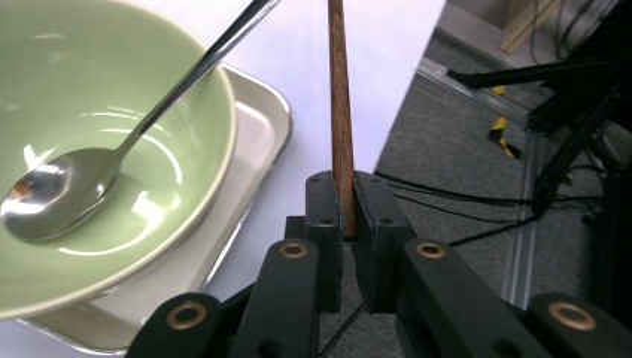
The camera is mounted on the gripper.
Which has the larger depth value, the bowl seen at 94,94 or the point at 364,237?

Probably the bowl seen at 94,94.

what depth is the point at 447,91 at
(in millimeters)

Somewhere near 1165 millimetres.

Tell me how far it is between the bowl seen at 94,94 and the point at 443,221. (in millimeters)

About 931 millimetres.

